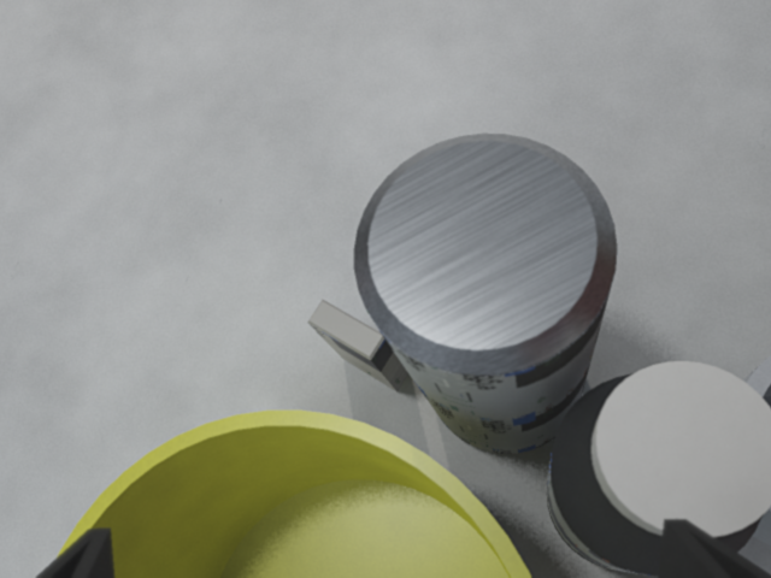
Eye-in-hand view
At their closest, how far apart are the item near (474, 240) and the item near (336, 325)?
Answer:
0.7 cm.
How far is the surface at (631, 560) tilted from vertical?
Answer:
18 deg.
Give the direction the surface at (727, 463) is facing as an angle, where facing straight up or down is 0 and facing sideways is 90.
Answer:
0 deg.
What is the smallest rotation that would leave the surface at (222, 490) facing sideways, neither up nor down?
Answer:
3 deg.
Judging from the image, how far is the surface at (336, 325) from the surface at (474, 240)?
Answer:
9.6 cm.
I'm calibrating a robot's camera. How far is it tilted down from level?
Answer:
69 deg.
